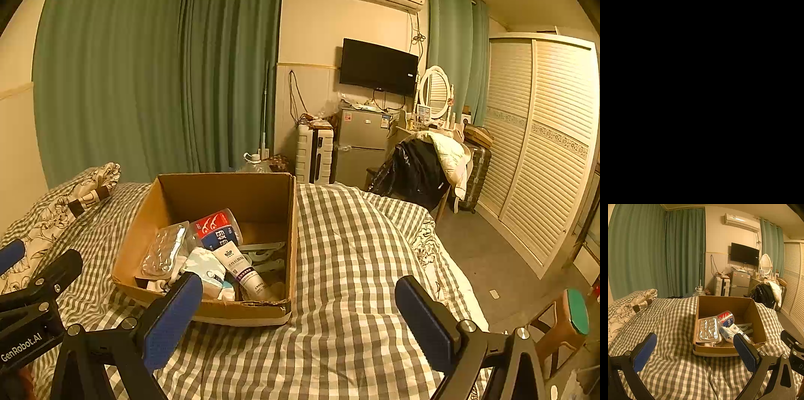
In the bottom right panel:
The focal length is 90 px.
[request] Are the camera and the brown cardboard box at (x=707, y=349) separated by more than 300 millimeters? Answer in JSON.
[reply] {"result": false}
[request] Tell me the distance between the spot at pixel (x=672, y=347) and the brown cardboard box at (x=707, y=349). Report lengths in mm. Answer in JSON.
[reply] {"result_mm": 132}
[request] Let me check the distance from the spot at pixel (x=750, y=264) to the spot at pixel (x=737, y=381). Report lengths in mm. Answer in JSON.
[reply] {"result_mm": 2290}
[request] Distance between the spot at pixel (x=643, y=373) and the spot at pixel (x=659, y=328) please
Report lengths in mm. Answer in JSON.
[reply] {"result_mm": 213}
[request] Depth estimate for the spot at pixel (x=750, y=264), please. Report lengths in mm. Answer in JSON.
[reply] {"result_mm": 1923}
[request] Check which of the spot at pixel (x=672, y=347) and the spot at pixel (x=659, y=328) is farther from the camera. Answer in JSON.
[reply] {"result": "spot at pixel (x=659, y=328)"}
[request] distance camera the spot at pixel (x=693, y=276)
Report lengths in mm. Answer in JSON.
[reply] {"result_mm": 2146}
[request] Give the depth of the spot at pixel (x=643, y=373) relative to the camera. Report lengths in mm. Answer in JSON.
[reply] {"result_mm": 160}
